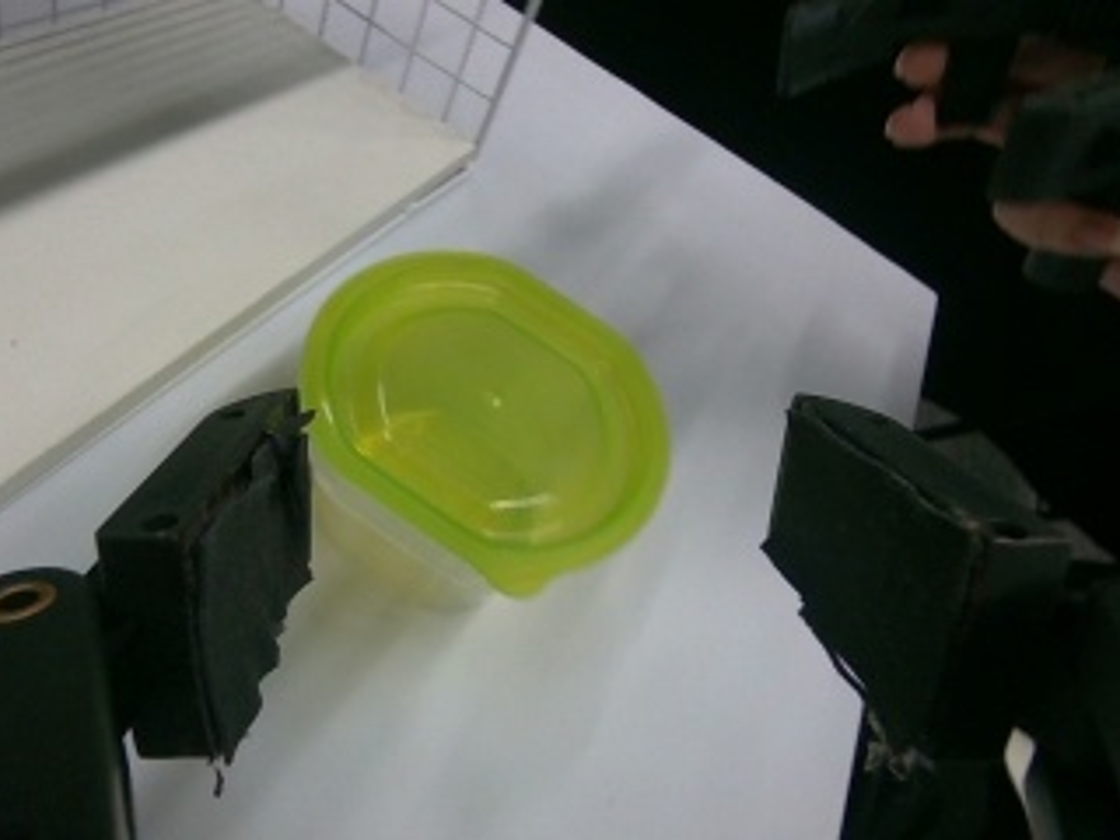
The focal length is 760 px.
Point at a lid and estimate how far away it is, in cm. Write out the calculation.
Position in the image: (481, 393)
Endpoints: (333, 299), (642, 522)
Span in pixels = sqrt((642 - 333)**2 + (522 - 299)**2) = 381 px
Real span ~ 10.0 cm
Depth = focal length * real span / span in pixels = 760 * 10.0 / 381 = 19.9 cm
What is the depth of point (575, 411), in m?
0.220
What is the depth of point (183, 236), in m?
0.264
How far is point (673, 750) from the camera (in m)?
0.230
